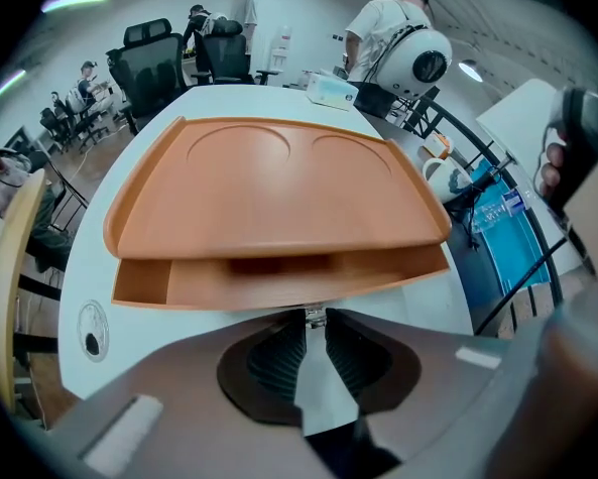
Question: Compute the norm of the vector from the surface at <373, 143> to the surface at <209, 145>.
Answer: 176mm

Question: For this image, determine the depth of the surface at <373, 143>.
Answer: 154mm

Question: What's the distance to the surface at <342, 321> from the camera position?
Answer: 82mm

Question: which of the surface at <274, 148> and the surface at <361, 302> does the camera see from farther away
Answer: the surface at <361, 302>

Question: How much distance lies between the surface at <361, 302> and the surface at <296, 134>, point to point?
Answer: 189mm

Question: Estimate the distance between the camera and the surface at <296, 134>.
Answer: 135mm

